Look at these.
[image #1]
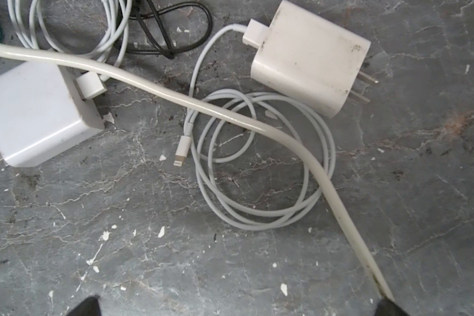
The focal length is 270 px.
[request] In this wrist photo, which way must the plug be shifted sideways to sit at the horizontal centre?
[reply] left
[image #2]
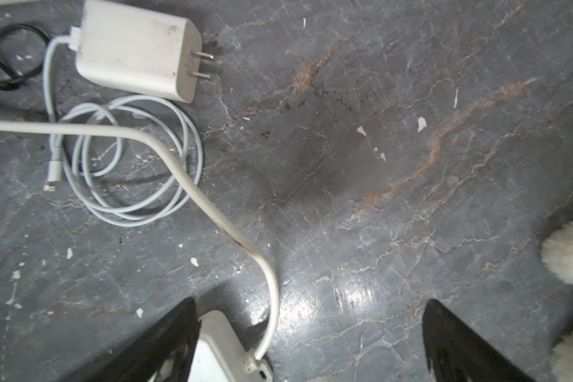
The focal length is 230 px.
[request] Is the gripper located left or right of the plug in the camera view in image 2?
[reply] right
